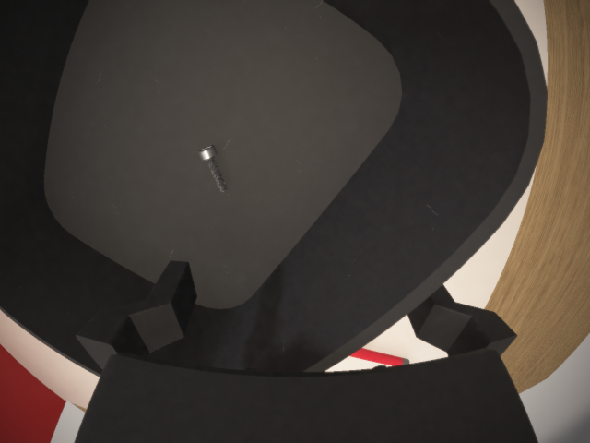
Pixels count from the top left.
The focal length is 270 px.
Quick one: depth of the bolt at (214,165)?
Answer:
I'd estimate 11.2 cm.
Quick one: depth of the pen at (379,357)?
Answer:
I'd estimate 20.1 cm.
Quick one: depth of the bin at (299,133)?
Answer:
I'd estimate 11.1 cm.
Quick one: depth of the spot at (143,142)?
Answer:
I'd estimate 10.9 cm.
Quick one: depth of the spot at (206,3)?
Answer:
I'd estimate 7.9 cm.
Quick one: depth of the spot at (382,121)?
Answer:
I'd estimate 10.8 cm.
